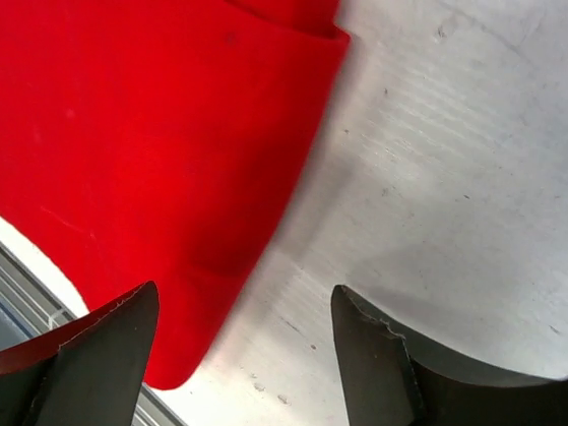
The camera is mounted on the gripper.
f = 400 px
Input: gripper to the red fabric at 136,132: go left or go right?
Output: Left
Input: How far forward until the jaws are level with the red fabric at 136,132? A rough figure will do.
Output: 2 in
